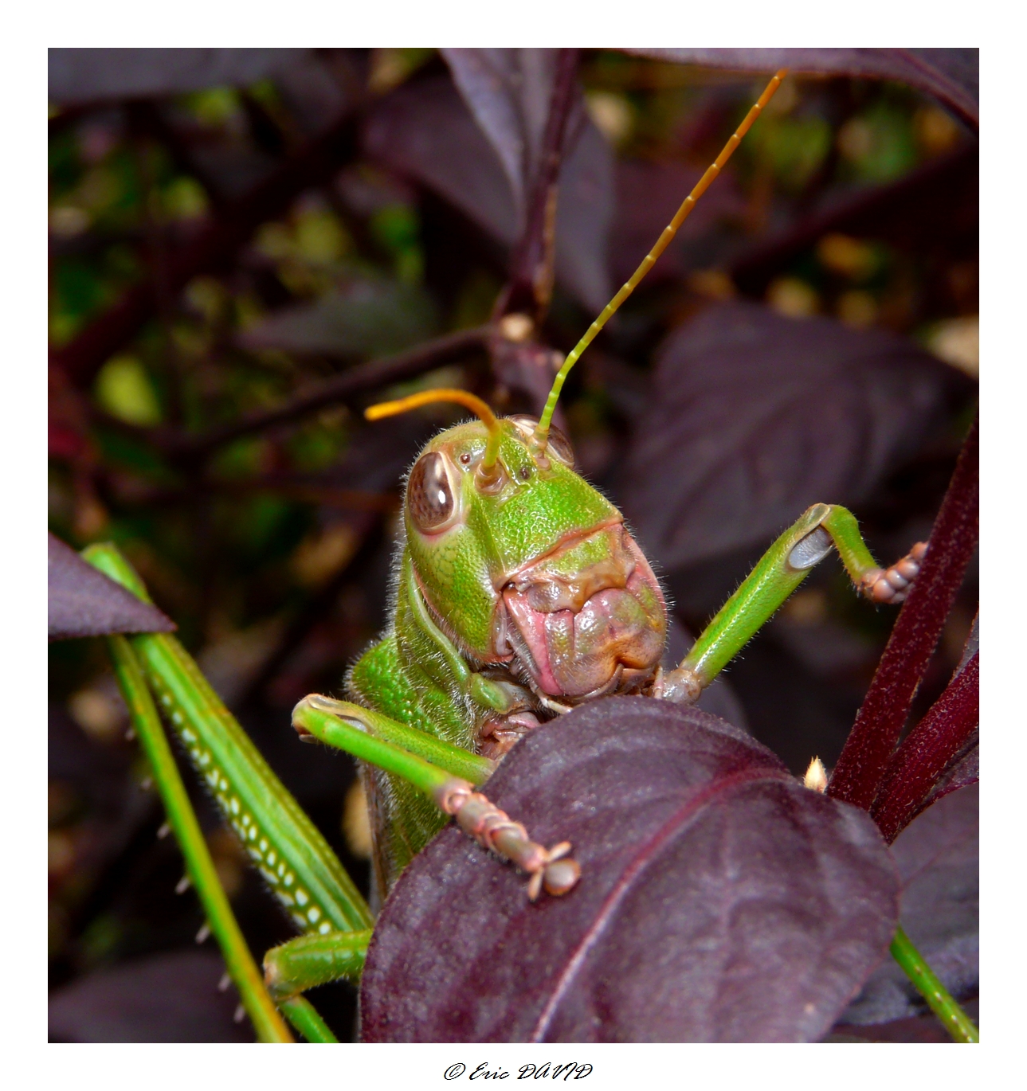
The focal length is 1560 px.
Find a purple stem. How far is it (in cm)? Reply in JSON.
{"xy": [912, 637], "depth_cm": 9.7}
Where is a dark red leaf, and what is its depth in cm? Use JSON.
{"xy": [645, 898], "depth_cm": 8.2}
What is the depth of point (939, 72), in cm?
11.1
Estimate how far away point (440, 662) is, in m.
0.126
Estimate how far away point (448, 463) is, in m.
0.122
